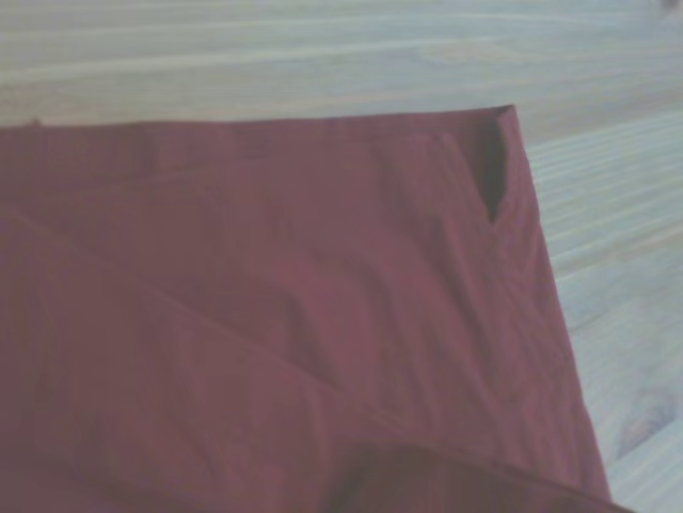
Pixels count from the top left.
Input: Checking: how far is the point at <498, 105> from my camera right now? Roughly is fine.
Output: About 203 mm.
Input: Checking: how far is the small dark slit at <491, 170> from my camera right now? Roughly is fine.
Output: About 197 mm.
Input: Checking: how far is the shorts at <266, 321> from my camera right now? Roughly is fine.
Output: About 152 mm.
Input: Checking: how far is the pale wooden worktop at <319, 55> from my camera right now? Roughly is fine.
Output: About 170 mm.
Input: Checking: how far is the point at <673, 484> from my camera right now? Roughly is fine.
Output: About 229 mm.
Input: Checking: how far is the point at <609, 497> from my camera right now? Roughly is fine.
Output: About 209 mm.
